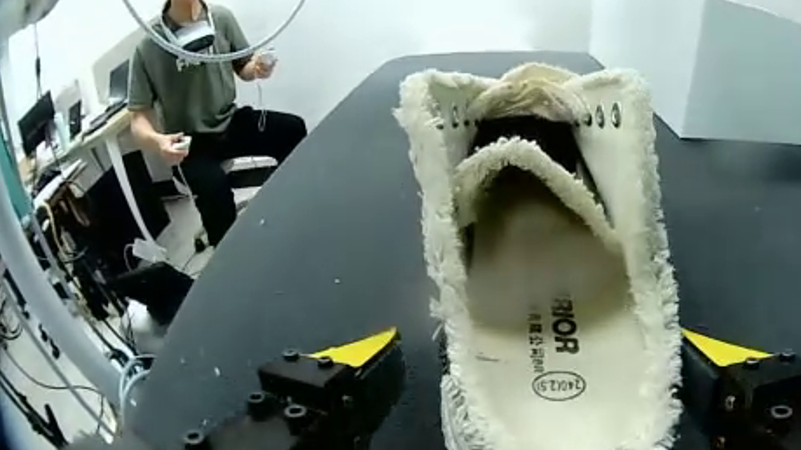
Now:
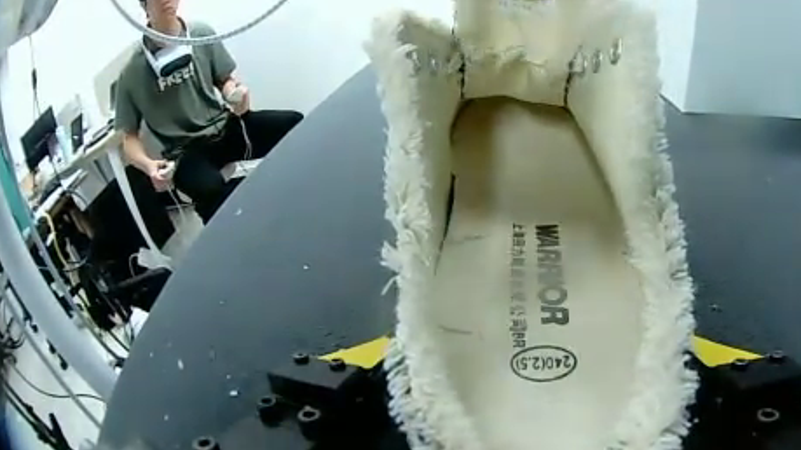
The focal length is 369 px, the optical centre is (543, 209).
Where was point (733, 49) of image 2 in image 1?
[731, 79]
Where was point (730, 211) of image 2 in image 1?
[720, 238]
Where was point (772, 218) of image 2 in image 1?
[757, 245]
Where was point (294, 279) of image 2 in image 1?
[324, 293]
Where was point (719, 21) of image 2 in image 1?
[719, 53]
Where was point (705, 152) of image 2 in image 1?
[700, 179]
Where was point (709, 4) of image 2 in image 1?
[711, 36]
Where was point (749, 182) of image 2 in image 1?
[739, 210]
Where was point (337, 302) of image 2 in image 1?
[369, 316]
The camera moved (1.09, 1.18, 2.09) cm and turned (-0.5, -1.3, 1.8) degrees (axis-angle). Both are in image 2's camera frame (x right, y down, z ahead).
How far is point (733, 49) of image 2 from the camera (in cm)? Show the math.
Match in image 1: (731, 79)
Lens distortion: too large to triangulate
Depth by eye: about 27.6 cm
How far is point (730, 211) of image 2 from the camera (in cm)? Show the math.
Match in image 1: (720, 238)
Lens distortion: too large to triangulate
Depth by eye: about 18.8 cm
